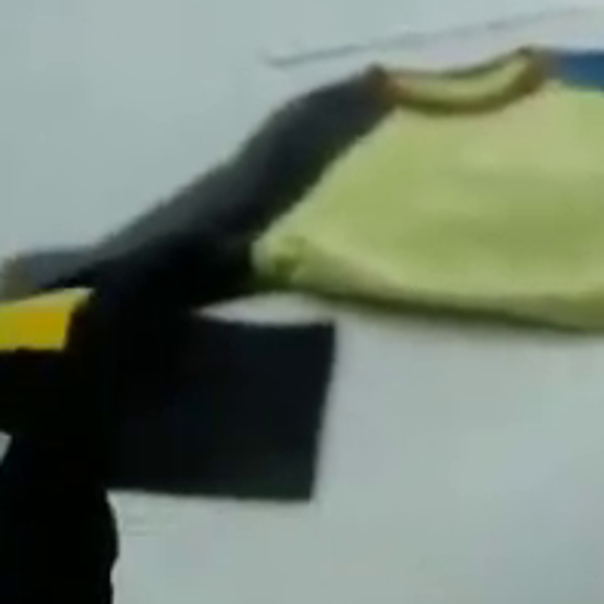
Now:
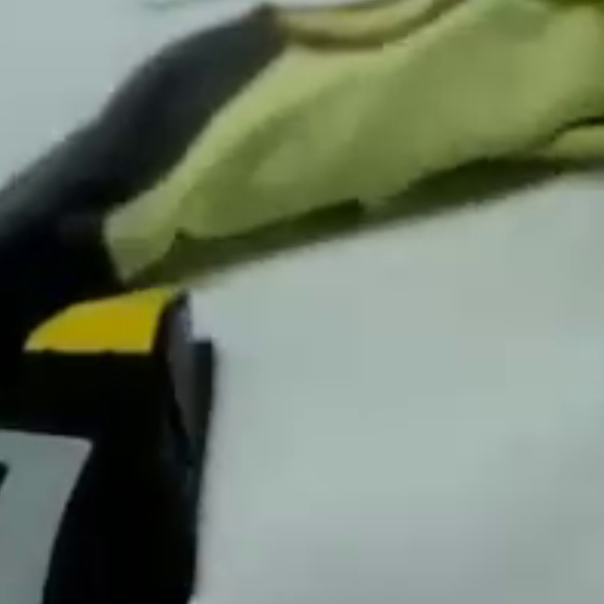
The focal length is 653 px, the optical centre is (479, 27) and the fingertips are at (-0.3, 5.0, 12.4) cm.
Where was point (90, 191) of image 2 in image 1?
[237, 221]
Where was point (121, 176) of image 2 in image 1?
[261, 211]
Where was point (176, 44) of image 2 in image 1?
[298, 99]
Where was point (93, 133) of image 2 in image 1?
[232, 174]
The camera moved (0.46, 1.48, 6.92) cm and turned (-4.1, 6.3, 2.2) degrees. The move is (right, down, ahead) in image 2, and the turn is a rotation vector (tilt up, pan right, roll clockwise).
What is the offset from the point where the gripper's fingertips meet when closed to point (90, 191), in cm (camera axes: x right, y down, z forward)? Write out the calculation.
In image 1: (237, 221)
Lens distortion: too large to triangulate
Depth ≈ 21.2 cm
Right of the camera ≈ -14.9 cm
Down from the camera ≈ 6.3 cm
From the fingertips = (right, down, depth) - fingertips = (-14.9, 6.3, 21.2) - (-0.3, 5.0, 12.4) = (-14.6, 1.3, 8.8) cm
Is that point where the fingertips would close? no
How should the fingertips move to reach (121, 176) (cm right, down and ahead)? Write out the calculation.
In image 1: (261, 211)
Lens distortion: too large to triangulate
Depth ≈ 22.8 cm
Right of the camera ≈ -14.4 cm
Down from the camera ≈ 6.0 cm
From the fingertips = (right, down, depth) - fingertips = (-14.4, 6.0, 22.8) - (-0.3, 5.0, 12.4) = (-14.1, 1.0, 10.4) cm
Is that point where the fingertips would close? no
